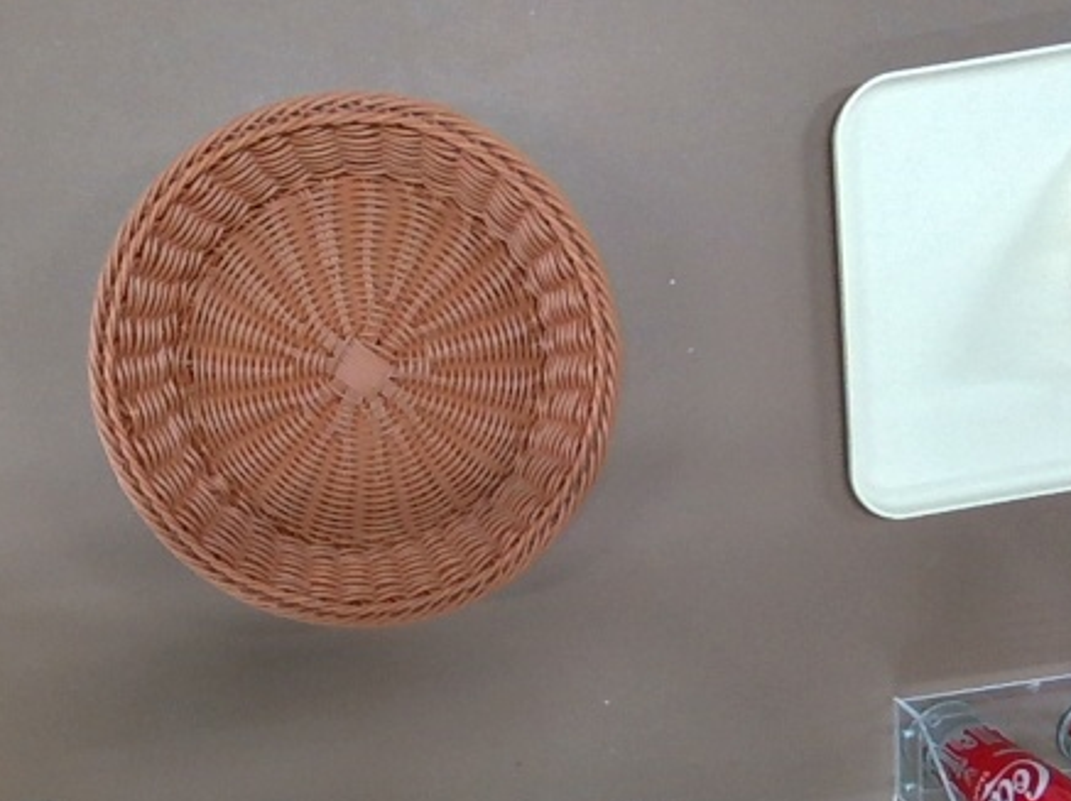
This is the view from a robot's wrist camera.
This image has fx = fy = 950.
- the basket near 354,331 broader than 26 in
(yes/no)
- No
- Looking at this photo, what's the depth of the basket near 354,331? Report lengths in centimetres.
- 56.1 cm
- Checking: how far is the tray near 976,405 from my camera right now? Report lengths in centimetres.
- 59.2 cm
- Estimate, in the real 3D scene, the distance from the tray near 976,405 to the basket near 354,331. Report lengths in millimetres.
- 391 mm
